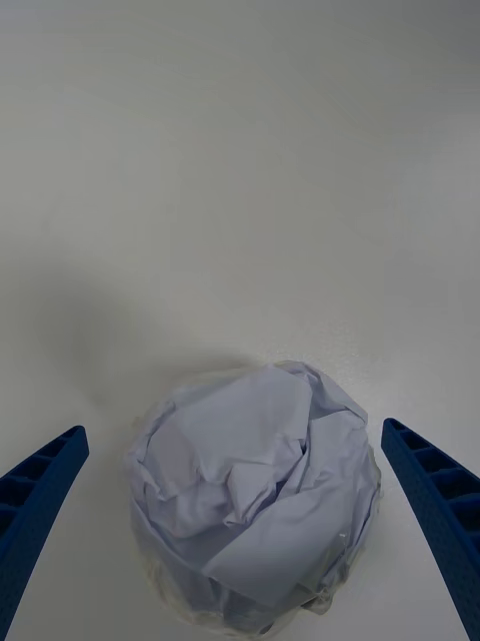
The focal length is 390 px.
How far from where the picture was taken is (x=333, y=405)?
99 mm

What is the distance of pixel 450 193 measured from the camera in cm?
17.3

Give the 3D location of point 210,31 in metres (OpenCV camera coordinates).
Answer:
(-0.014, -0.142, 0.190)

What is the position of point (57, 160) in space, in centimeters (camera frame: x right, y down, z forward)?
(-8.2, -7.3, 17.6)

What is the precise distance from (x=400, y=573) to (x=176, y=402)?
11.2 centimetres

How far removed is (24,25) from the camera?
0.617 ft

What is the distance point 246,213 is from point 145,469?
0.383 ft

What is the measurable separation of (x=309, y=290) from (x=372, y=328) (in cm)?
3.0

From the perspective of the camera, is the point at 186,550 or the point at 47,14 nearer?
the point at 186,550

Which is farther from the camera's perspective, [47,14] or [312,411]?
[47,14]

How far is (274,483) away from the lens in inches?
3.33

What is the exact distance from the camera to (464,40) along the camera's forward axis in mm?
189

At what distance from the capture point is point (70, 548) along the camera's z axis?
146 millimetres

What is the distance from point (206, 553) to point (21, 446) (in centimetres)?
10.5

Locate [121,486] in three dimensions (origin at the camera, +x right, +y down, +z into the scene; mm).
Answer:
(-45, 63, 150)

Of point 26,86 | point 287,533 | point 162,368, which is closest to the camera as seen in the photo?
point 287,533

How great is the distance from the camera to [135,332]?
0.16 meters

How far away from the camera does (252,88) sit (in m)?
0.18

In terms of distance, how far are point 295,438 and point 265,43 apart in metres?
0.19

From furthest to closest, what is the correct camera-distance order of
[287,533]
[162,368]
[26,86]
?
[26,86] > [162,368] > [287,533]

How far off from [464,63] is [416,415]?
0.17 metres

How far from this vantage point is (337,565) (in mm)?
89

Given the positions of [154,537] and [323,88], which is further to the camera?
[323,88]
